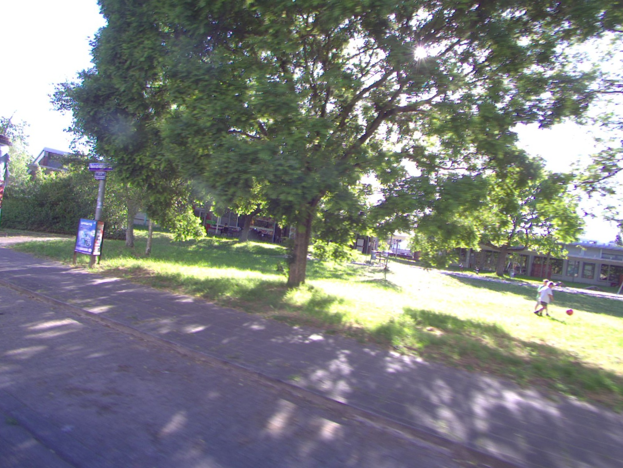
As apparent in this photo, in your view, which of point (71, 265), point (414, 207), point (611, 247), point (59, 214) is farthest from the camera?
point (611, 247)

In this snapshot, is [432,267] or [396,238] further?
[432,267]

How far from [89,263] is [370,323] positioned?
7787 mm

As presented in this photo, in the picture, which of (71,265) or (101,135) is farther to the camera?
(71,265)

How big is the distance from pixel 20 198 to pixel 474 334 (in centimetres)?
2238

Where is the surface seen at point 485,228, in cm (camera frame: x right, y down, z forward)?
(521, -14, 1182)

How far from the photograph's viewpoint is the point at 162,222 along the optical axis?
11.2 m

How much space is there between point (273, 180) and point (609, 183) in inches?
330

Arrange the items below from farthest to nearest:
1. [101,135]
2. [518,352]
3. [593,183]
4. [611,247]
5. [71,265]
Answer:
1. [611,247]
2. [71,265]
3. [593,183]
4. [101,135]
5. [518,352]

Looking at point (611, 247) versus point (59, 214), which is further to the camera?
point (611, 247)

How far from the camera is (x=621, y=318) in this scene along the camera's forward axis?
704 inches

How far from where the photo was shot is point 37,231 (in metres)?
19.5

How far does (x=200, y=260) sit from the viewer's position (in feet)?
54.9

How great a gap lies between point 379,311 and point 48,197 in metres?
20.2

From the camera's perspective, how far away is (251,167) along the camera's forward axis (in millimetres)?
4937

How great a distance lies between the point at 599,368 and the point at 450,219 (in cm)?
315

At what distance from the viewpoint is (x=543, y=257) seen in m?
46.8

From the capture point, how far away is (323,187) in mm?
5670

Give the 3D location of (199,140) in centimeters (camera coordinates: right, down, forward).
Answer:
(-160, -128, 545)

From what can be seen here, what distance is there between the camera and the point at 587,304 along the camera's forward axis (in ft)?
75.6

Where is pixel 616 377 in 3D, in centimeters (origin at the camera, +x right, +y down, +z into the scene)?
(425, 193, 555)

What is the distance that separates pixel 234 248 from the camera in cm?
2529

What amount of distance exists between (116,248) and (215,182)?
12401 millimetres
